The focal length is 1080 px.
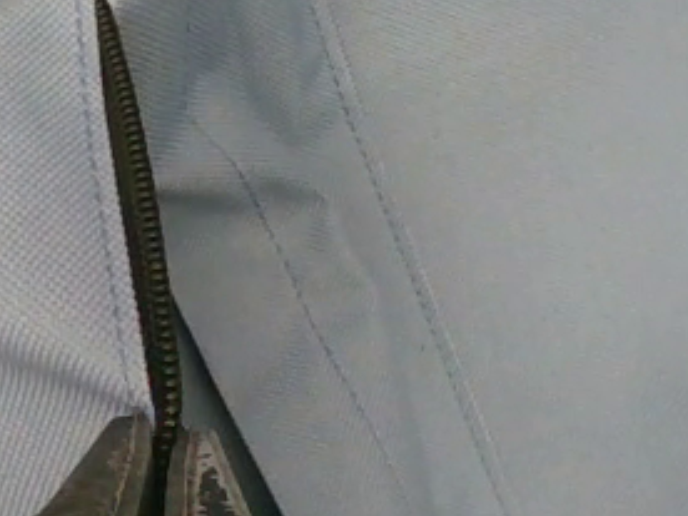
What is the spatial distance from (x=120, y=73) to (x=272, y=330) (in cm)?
6.4

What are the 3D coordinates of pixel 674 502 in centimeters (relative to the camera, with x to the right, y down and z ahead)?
(7.0, 5.2, 23.9)

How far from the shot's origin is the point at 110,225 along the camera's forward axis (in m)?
0.19

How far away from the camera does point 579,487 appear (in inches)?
9.30

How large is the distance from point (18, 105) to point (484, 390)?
0.376 ft

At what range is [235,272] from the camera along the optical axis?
0.23 meters

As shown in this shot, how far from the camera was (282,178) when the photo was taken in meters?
0.23

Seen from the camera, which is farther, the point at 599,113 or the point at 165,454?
the point at 599,113

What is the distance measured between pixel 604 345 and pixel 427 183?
0.169 ft

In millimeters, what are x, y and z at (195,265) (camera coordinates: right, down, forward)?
(-32, 2, 227)

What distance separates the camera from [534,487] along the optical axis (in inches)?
9.27

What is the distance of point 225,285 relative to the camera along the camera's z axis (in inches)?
8.98

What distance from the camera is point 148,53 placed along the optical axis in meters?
0.21

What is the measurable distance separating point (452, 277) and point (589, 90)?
0.05 meters

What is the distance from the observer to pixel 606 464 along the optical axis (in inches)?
9.33

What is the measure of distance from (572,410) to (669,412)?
2.1 cm

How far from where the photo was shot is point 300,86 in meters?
0.23

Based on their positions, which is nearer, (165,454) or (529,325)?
(165,454)

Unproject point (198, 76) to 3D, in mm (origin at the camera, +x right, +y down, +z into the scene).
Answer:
(-31, -38, 225)

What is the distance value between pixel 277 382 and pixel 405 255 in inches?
1.55

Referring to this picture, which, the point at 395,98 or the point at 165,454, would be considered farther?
the point at 395,98
